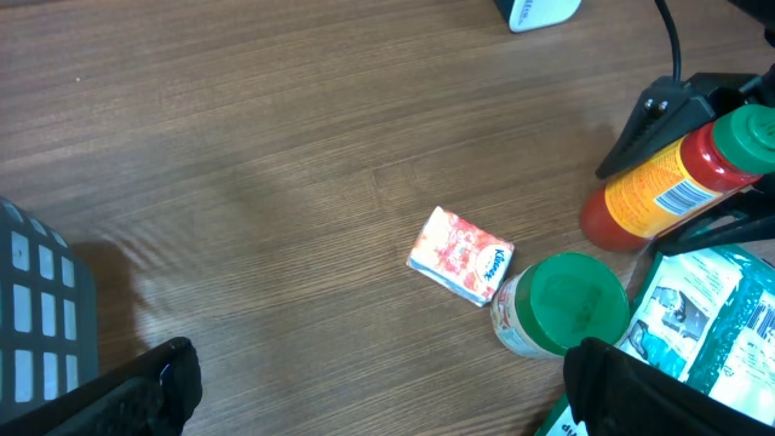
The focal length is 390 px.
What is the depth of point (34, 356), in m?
0.23
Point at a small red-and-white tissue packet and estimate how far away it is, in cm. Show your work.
Position in the image: (458, 254)
Endpoints: (419, 235), (501, 278)
Apparent size = sqrt((501 - 419)^2 + (278 - 235)^2) = 93 px
Physical size: about 7.4 cm
Distance from the camera = focal length * physical size / apparent size = 390 * 7.4 / 93 = 31.0 cm
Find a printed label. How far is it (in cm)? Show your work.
Position in the image: (655, 194)
Endpoints: (615, 221), (689, 174)
Apparent size = sqrt((689 - 615)^2 + (221 - 174)^2) = 88 px
Physical size: about 6.6 cm
Distance from the camera = focal length * physical size / apparent size = 390 * 6.6 / 88 = 29.2 cm
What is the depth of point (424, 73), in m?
0.41
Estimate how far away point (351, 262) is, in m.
0.34
